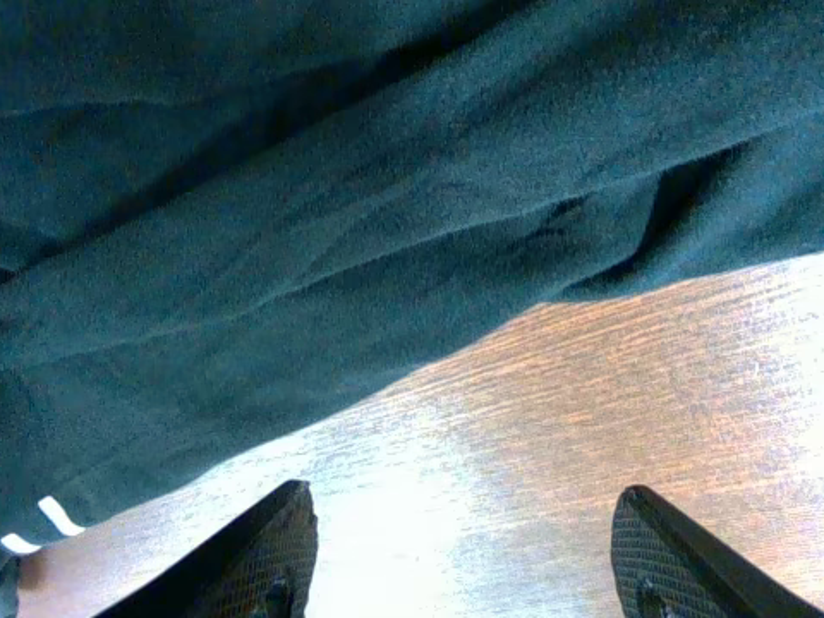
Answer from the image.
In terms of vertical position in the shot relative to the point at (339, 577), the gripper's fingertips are further up.
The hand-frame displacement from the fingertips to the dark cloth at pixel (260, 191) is 6.4 centimeters left, 3.2 centimeters up and 10.0 centimeters forward.
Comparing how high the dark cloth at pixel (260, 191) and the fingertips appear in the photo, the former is higher.
